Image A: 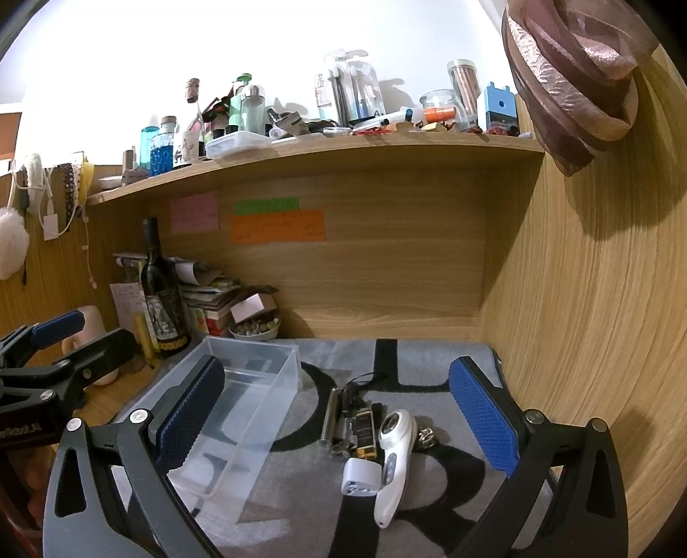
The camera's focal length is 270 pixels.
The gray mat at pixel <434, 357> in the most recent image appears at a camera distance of 44.1 cm.
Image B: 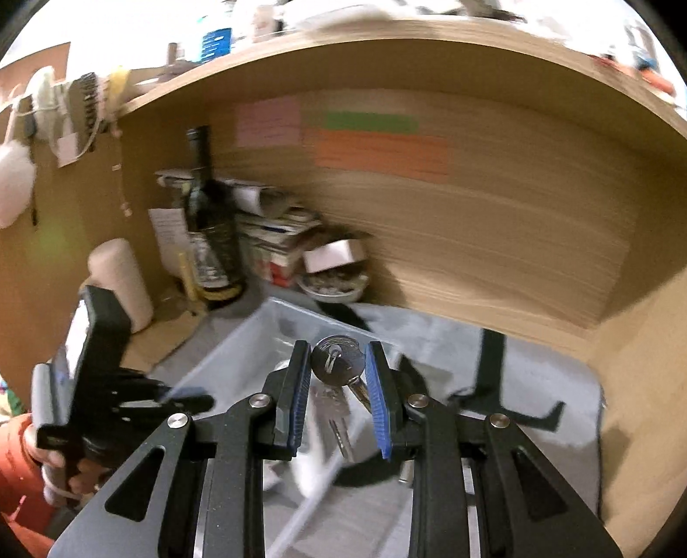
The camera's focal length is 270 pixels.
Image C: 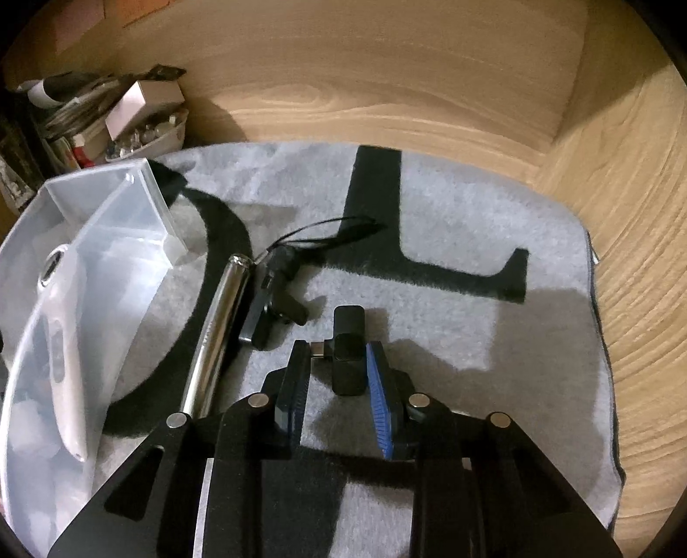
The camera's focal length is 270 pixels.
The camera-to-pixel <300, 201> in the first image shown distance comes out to 50.5 cm.
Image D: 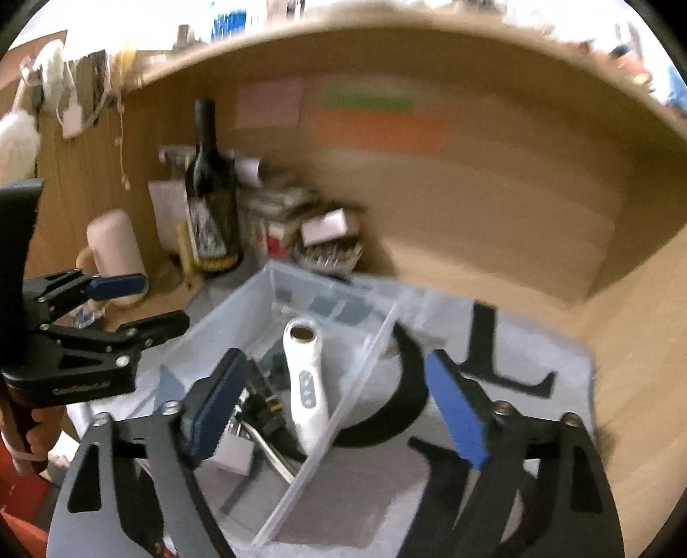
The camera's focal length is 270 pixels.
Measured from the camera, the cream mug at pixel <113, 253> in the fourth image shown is 29.1 cm away.
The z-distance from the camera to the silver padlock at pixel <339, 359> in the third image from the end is 12.1 cm.
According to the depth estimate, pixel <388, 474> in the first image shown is 21.8 cm from the camera.
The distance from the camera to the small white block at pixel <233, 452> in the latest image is 16.7 cm.
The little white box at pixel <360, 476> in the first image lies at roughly 20.7 cm from the camera.
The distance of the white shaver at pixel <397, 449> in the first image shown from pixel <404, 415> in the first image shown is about 4.5 cm.
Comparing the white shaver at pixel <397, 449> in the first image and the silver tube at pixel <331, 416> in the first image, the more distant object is the silver tube.
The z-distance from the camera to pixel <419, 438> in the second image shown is 6.5 cm.
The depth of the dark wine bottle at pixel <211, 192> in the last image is 31.0 cm.
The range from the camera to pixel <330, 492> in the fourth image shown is 17.5 cm.
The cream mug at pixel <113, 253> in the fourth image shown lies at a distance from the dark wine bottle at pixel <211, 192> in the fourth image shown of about 18.8 cm.
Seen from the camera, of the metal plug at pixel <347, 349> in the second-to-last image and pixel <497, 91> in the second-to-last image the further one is pixel <497, 91> in the second-to-last image.
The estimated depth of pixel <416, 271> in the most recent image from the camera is 45.3 cm.
